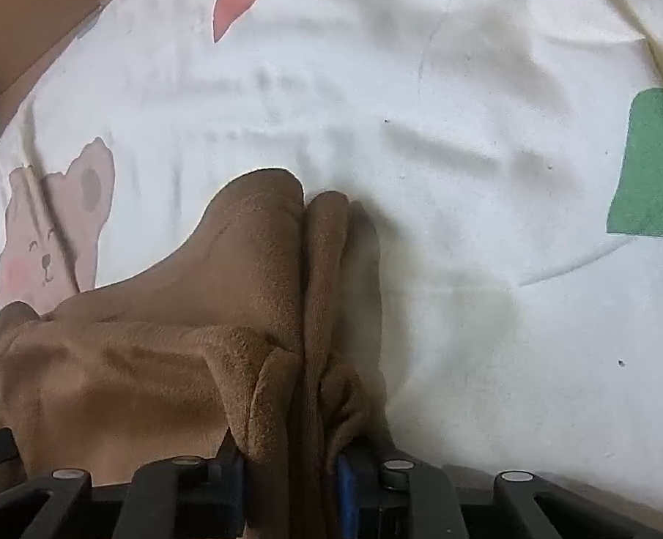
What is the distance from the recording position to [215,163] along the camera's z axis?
0.752 feet

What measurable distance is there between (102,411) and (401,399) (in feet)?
0.339

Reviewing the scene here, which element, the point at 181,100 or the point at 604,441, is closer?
the point at 604,441

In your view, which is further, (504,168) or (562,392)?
(504,168)

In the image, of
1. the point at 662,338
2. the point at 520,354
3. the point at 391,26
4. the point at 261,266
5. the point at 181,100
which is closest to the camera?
the point at 662,338

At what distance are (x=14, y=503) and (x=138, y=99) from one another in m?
0.271

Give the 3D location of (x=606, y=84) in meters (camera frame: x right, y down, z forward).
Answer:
(0.071, -0.048, 0.122)

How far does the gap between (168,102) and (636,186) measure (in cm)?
23.3

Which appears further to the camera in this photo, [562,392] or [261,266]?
[261,266]

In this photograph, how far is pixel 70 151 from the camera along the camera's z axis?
345 millimetres

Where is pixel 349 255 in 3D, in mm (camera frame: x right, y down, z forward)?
(6, -4, 165)

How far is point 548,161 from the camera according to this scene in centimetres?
13.5

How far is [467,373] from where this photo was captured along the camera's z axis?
13.6 cm

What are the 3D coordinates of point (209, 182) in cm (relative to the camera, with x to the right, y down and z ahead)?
(-5.2, -3.8, 22.9)

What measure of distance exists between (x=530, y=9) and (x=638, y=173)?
0.067 metres

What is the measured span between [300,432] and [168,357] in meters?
0.048

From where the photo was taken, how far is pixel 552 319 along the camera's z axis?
125 millimetres

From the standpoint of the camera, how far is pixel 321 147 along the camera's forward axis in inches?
7.47

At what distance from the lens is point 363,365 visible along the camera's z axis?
151 mm

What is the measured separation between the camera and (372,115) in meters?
0.179

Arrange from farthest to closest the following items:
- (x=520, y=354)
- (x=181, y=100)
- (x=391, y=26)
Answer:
(x=181, y=100) > (x=391, y=26) > (x=520, y=354)

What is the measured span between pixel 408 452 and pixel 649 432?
0.211 ft

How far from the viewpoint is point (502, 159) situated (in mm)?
144
